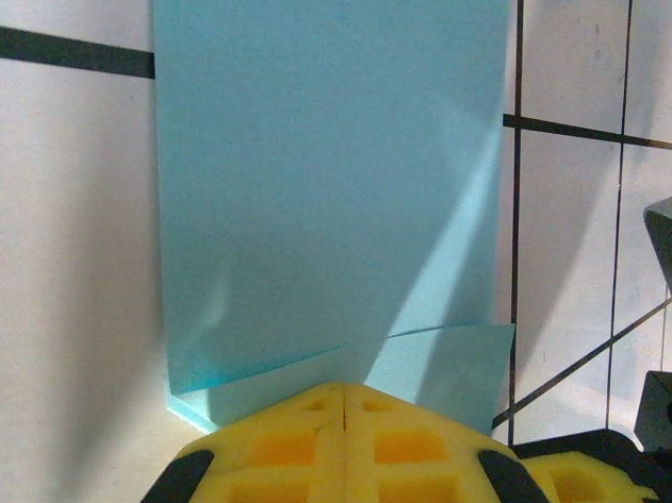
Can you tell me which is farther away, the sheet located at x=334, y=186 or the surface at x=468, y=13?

surface at x=468, y=13

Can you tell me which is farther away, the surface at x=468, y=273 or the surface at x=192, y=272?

surface at x=468, y=273

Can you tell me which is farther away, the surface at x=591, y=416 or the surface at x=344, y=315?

surface at x=591, y=416

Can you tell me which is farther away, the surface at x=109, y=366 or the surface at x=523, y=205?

surface at x=523, y=205

